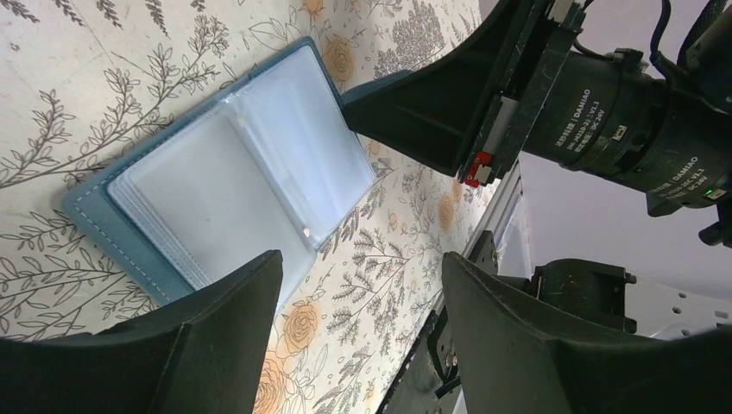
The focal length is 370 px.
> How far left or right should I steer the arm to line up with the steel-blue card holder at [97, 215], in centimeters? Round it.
Maybe 10 centimeters left.
